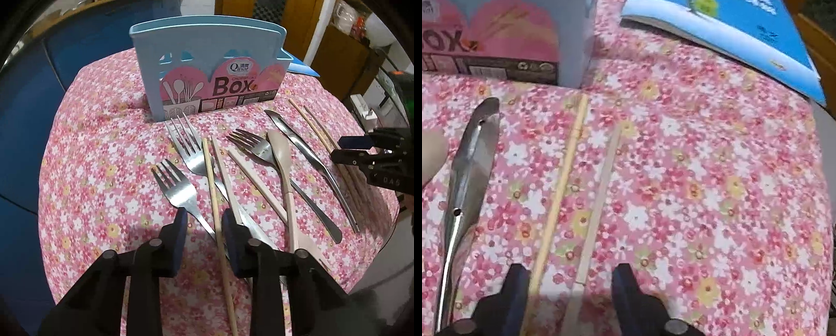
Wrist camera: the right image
the steel knife at (472, 172) or the blue book at (726, 8) nearer camera	The steel knife
estimated depth of the spot at pixel (796, 103)	21.9 cm
lens-to-spot at pixel (598, 178) distance	14.8 cm
the spot at pixel (700, 316) camera distance	12.4 cm
Euclidean the steel knife at (472, 172)–the spot at pixel (796, 103)	24.6 cm
larger camera distance the spot at pixel (485, 134) or the spot at pixel (699, 108)	The spot at pixel (699, 108)
